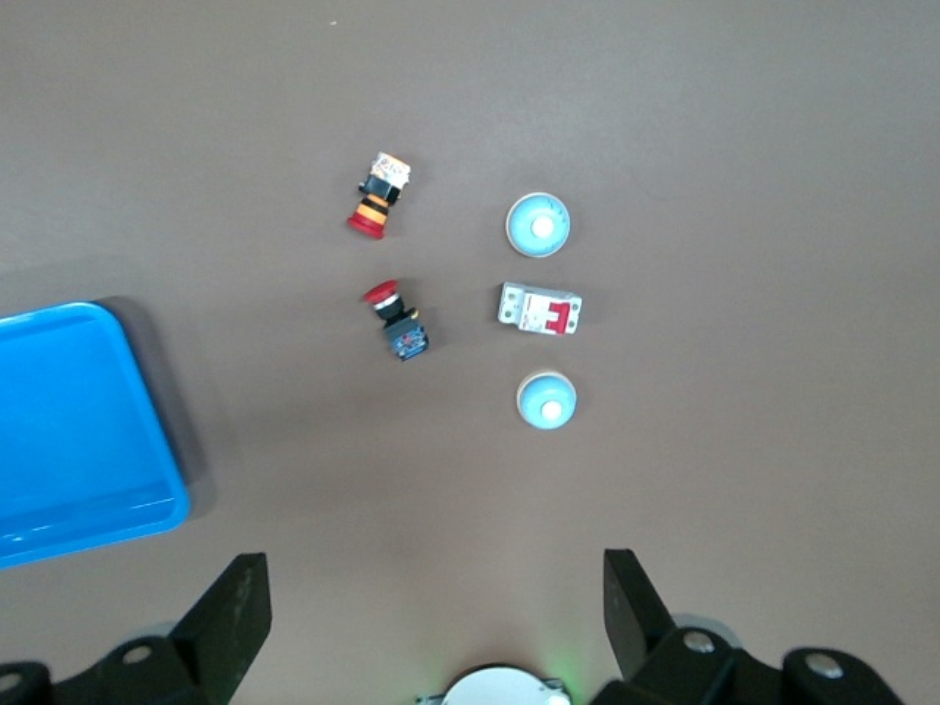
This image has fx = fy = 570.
The side-to-side move that centers the gripper on the white breaker at x=550, y=312 is 87 millimetres right.
Only counting the approach direction, the white breaker at x=550, y=312 is forward of the fingertip plane by 386 millimetres.
To line up on the white breaker at x=550, y=312, the camera view shows the gripper should go up.
